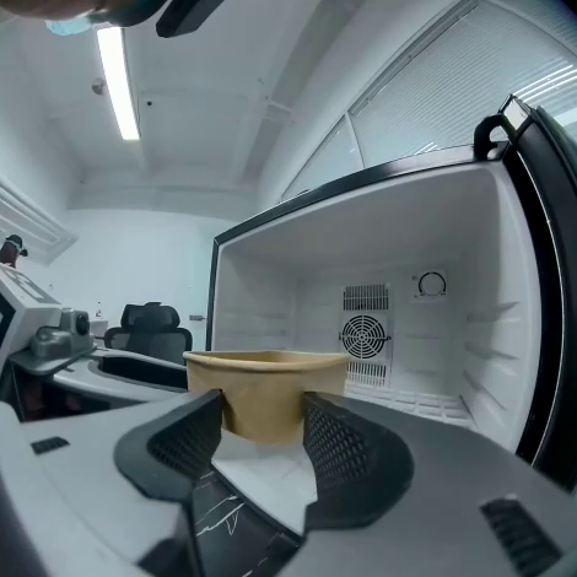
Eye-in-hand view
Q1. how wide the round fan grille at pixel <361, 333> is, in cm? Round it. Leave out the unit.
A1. 8

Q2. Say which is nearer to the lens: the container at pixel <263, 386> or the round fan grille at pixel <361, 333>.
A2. container

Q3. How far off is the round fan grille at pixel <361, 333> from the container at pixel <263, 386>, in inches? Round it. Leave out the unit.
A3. 11

